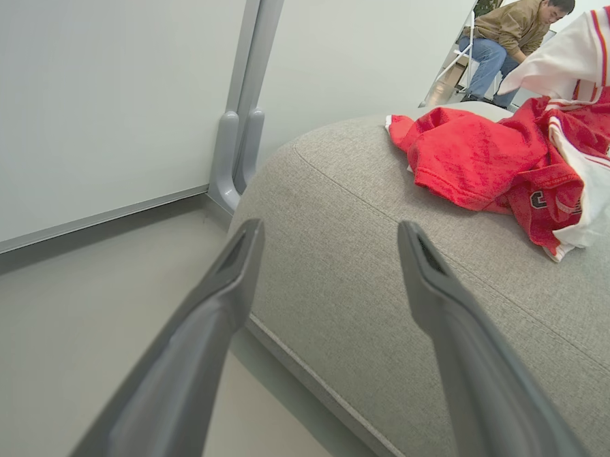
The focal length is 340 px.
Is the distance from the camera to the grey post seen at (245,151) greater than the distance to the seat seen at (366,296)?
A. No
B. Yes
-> B.
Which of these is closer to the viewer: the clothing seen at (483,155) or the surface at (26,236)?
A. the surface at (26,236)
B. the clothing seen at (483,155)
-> B.
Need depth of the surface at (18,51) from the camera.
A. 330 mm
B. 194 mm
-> A.
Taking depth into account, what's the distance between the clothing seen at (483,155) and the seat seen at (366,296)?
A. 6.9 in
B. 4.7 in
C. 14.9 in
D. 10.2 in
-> A.
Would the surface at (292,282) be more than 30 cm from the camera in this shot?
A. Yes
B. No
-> A.
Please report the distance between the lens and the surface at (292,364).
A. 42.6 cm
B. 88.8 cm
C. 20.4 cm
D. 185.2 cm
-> A.
